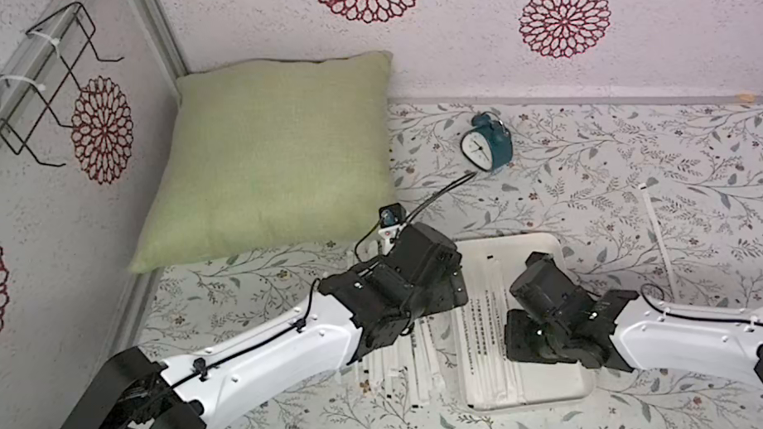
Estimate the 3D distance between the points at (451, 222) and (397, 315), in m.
0.442
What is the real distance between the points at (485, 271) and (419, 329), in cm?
14.2
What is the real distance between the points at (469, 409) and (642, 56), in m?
0.744
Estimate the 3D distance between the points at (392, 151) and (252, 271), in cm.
32.9
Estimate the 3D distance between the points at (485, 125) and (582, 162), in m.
0.204
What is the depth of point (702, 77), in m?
1.259
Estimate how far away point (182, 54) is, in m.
1.181
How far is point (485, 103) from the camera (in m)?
1.246
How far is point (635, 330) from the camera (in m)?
0.616
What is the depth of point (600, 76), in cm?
125.4
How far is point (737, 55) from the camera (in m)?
1.210
